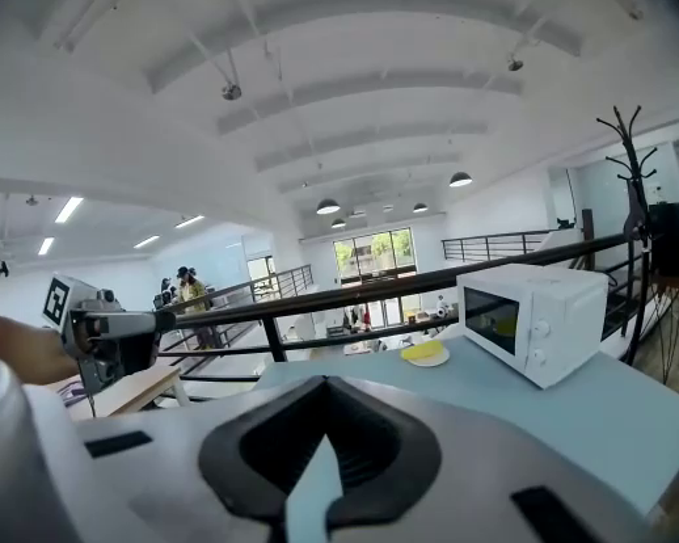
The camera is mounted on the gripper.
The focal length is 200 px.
> How far apart, point to point, are point (239, 158) and the plate at (433, 362)? Reply in plain English.
Somewhere around 15.2 ft.
> how far away is the plate at (433, 362) from the camera in this shot
Reply in plain English.
That's 1.9 ft.
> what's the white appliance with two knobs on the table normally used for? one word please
heating
> What's farther from the viewpoint: point (401, 156) or point (223, 154)? Reply in plain English.
Point (401, 156) is farther.
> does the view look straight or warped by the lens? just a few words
warped, wide fisheye look
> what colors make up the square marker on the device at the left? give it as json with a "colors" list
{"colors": ["black", "white"]}
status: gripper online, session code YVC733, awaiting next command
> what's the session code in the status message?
the session code is YVC733.
